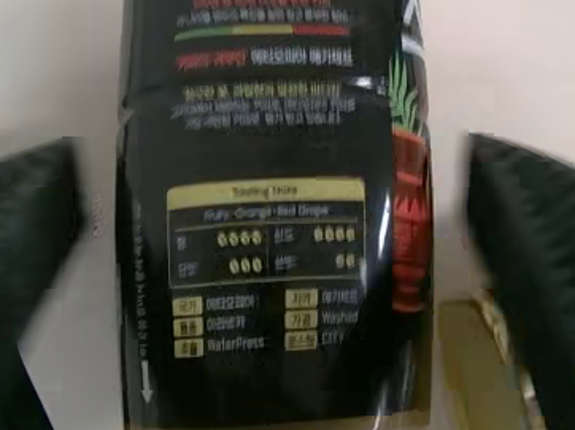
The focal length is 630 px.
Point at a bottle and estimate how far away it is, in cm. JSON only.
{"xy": [275, 192], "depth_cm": 9.0}
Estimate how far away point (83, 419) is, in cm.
16.1
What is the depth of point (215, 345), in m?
0.087
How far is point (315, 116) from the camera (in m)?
0.094
